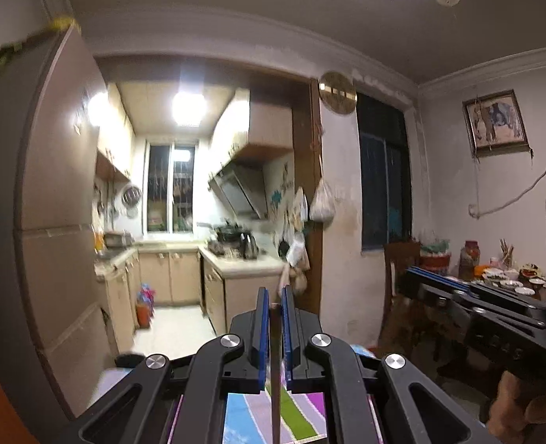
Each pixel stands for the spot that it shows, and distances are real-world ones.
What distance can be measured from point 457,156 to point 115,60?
276.1cm

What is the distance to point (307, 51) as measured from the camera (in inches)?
58.63

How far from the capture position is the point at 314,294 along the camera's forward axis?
154.3 cm

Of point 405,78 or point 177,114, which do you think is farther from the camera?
point 177,114

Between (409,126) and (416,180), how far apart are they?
56.6cm

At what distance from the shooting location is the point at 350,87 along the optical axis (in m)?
1.59

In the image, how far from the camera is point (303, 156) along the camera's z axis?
162.4 cm

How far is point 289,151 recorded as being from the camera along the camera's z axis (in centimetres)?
184.5

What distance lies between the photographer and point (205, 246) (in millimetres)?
2705

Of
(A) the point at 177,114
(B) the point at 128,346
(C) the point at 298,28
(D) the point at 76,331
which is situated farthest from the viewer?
(A) the point at 177,114

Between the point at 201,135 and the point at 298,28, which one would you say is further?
the point at 201,135

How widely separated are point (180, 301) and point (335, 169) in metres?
2.40

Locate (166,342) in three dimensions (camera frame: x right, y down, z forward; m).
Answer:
(-0.984, 1.099, 1.878)

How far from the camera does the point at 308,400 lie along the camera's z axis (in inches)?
17.35

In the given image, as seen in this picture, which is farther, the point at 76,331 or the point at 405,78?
the point at 405,78

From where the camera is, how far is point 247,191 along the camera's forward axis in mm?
2279

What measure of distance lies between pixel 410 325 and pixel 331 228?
0.98m

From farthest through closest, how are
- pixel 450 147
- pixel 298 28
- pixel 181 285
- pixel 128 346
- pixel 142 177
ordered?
pixel 142 177
pixel 181 285
pixel 450 147
pixel 128 346
pixel 298 28

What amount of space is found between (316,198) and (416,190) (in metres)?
1.30

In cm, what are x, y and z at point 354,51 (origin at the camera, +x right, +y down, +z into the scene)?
(67.6, -144.1, 158.5)

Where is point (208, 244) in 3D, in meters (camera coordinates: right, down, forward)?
(-0.699, 0.241, 2.560)

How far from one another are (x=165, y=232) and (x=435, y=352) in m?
3.45

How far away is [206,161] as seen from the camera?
134.28 inches
